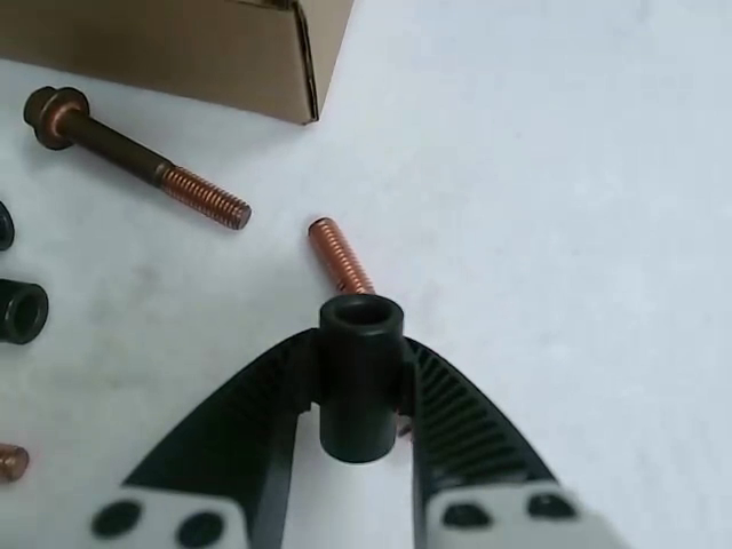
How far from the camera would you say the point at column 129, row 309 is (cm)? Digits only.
15.7
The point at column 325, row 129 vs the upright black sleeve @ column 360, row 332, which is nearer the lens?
upright black sleeve @ column 360, row 332
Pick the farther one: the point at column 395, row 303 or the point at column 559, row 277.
point at column 559, row 277
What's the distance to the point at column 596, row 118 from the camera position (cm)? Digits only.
17.6
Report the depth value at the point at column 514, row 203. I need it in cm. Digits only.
16.8
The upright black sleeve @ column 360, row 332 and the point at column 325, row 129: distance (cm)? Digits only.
8.5
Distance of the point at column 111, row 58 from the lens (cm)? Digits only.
16.2
